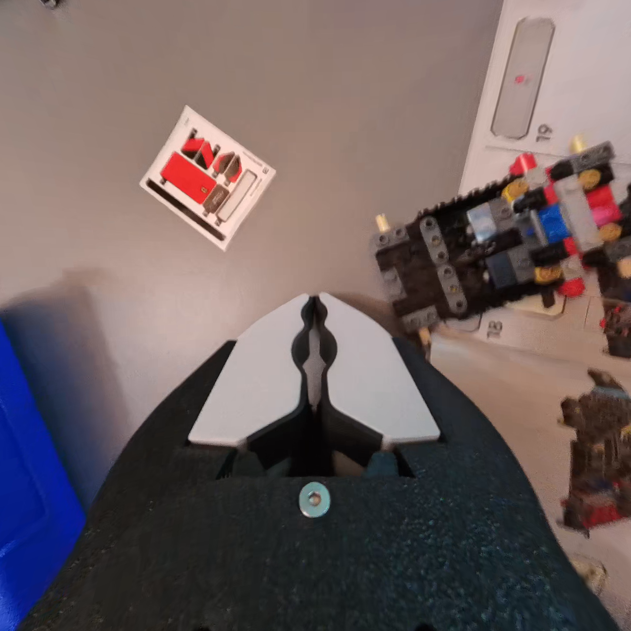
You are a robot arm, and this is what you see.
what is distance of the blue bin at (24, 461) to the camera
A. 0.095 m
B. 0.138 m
B. 0.138 m
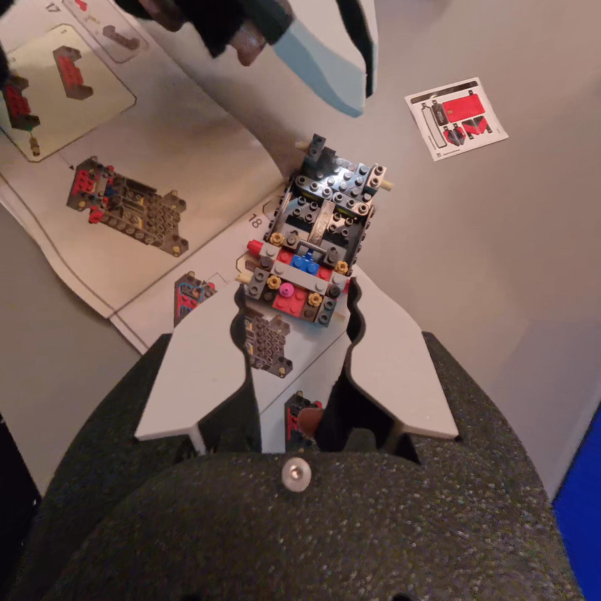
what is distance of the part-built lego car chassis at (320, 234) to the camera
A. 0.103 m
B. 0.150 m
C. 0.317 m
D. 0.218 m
B. 0.150 m
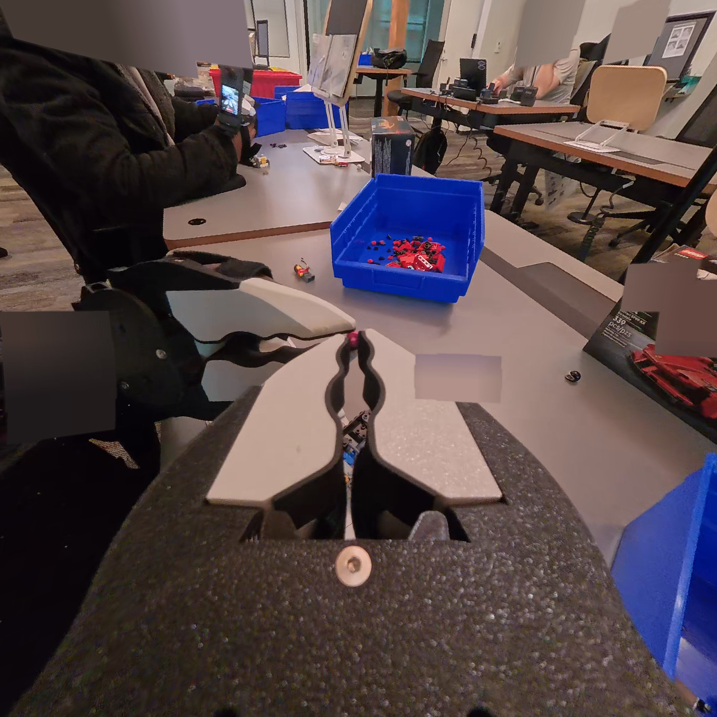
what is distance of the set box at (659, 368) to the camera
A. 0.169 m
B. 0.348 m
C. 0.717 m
B. 0.348 m
